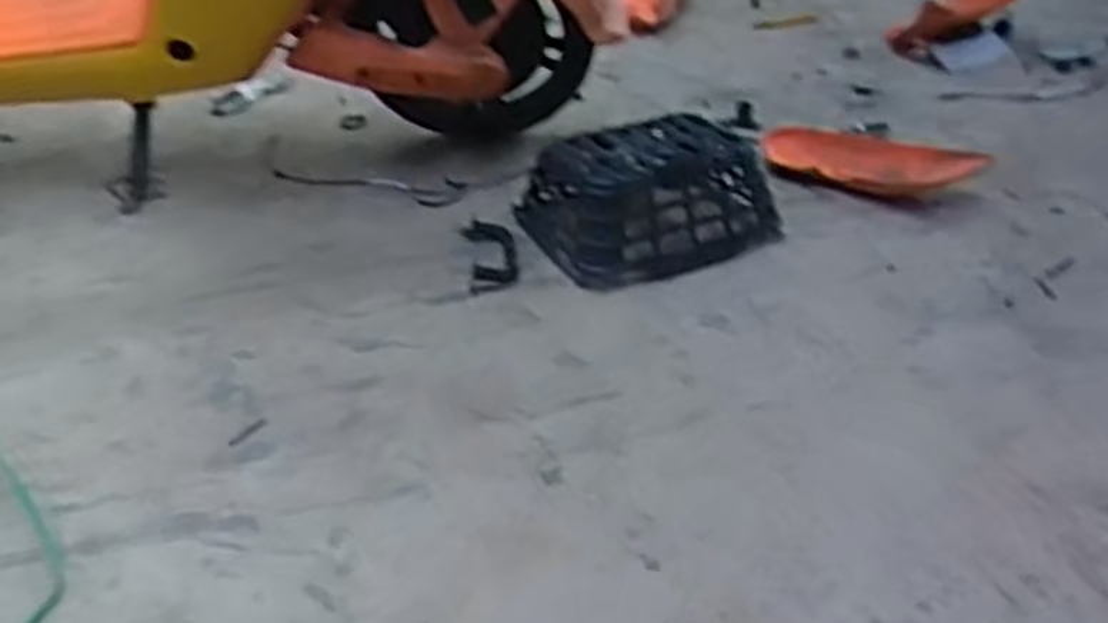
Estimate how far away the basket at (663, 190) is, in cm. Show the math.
Edges: (519, 224), (763, 170)
Actual span ≈ 37.1 cm
Span in the image = √((763 - 519)² + (224 - 170)²) = 250 px
Focal length ≈ 1010 px
Distance from the camera = focal length × actual span / span in the image = 1010 × 37.1 / 250 = 149.9 cm
